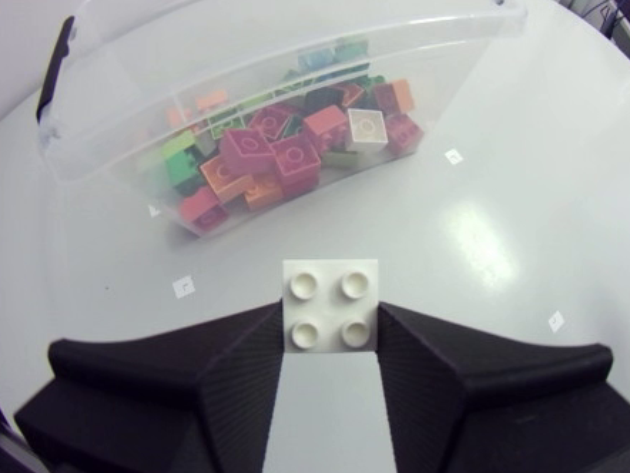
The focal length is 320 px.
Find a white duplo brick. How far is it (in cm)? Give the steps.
Pixel: (331, 305)
Opposite edges: (330, 260), (330, 352)
Span in pixels = 352 - 260 = 92 px
True span ≈ 3.2 cm
Depth = focal length × true span / span in pixels = 320 × 3.2 / 92 = 11.1 cm
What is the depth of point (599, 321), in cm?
24.2
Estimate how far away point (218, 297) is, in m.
0.248
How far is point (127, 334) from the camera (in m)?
0.231
